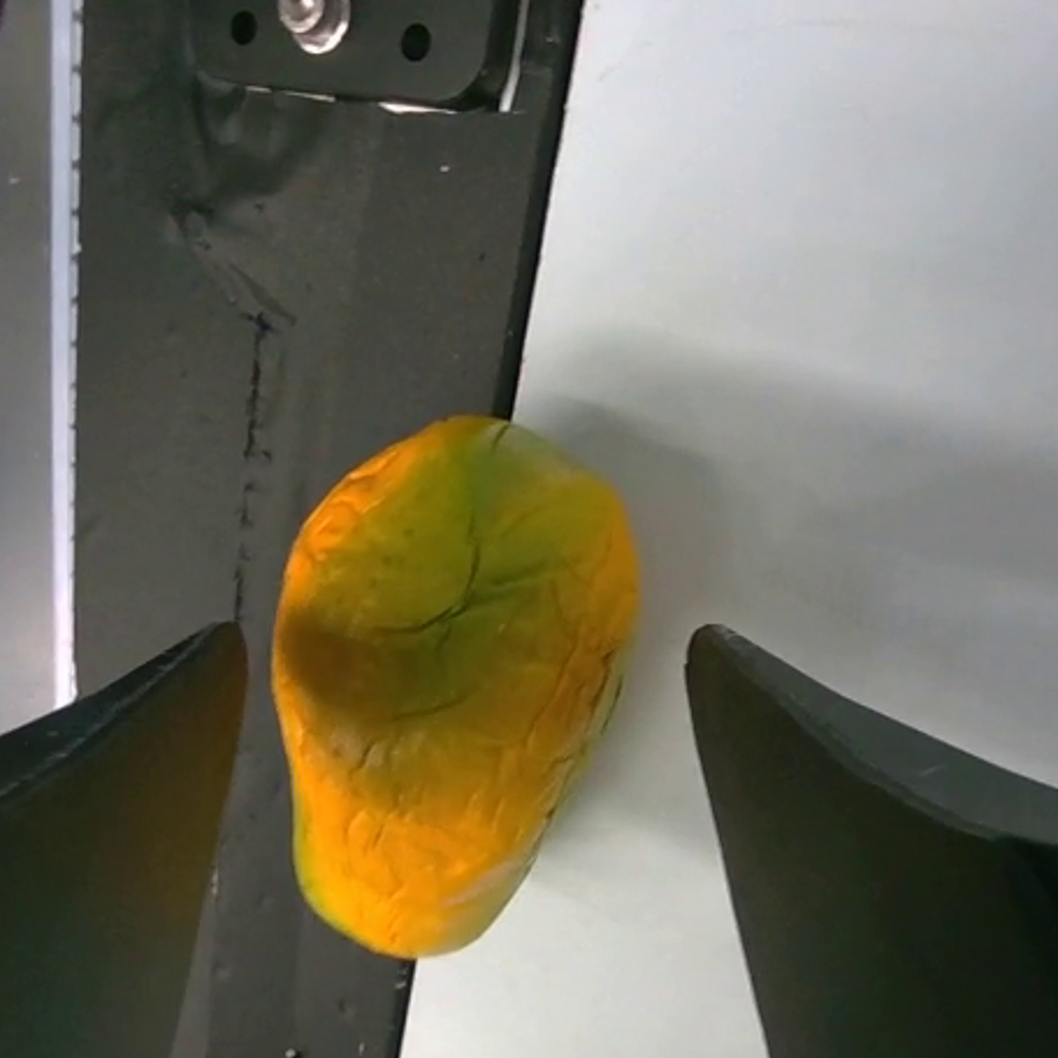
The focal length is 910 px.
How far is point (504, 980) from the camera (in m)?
0.223
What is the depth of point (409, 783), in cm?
14.1
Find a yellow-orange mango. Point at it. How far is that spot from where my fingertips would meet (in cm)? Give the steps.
Where the fingertips would meet: pixel (453, 624), depth ≈ 14.9 cm
Yellow-orange mango: pixel (451, 671), depth ≈ 13.6 cm
Ahead = object depth − fingertip depth = 13.6 − 14.9 = -1.3 cm
Right of the fingertips ≈ 0.0 cm
Down from the fingertips ≈ 0.6 cm
Distance = √(ahead² + right² + down²) = √((-1.3)² + 0.0² + 0.6²) = 1.4 cm
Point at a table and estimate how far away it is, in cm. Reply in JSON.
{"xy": [880, 323], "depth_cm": 14.8}
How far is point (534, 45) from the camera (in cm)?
16.2
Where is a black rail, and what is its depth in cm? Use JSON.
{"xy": [323, 323], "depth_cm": 19.7}
